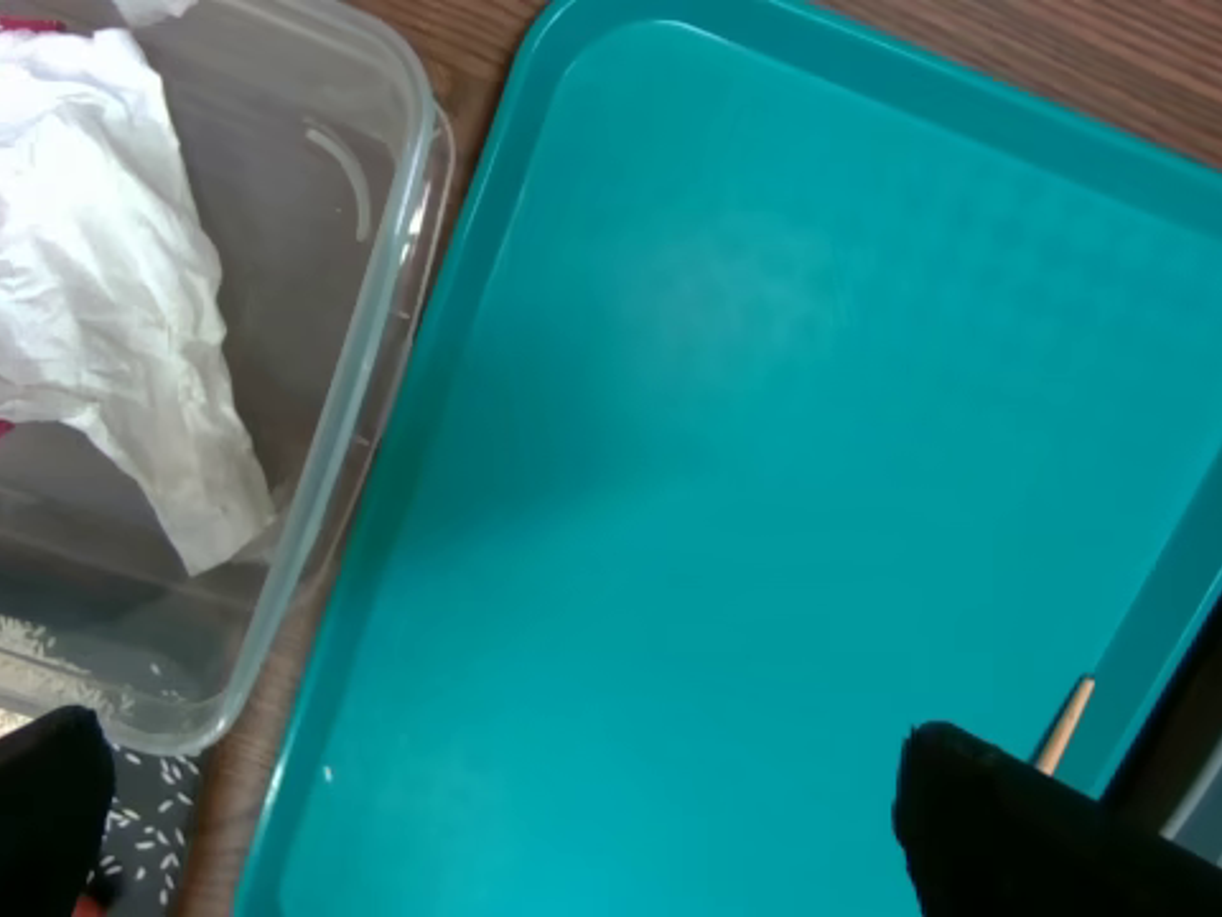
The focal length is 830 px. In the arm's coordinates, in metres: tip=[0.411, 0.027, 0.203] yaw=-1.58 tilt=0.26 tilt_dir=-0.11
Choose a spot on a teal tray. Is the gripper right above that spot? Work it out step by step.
Teal tray: pixel (846, 441)
Where the gripper would land: (487, 437)
Offset right in the picture ~ 0.130 m
Offset up in the picture ~ 0.000 m
Picture right, in the arm's axes = (cos(yaw), sin(yaw)) = (cos(-1.58), sin(-1.58)) = (-0.009, -1.000)
Picture up, in the arm's axes = (-sin(yaw), cos(yaw)) = (1.000, -0.009)
Move = offset right * picture right + offset up * picture up = 0.130 * (-0.009, -1.000) + 0.000 * (1.000, -0.009) = (-0.001, -0.130) m
Goal = tip + move = (0.411, 0.027) + (-0.001, -0.130) = (0.410, -0.103) m
Distance to move = sqrt((-0.001)**2 + (-0.130)**2) = 0.130 m
Lined up (within 0.02 m)? 0.130 >= 0.02, so no
